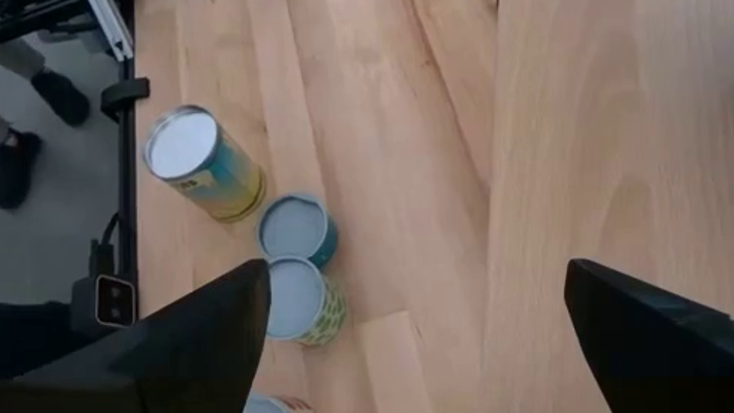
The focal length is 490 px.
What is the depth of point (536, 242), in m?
0.249
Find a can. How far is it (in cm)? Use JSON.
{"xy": [196, 158], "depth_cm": 38.0}
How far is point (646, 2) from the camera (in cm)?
29.6
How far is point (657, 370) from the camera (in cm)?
7.8
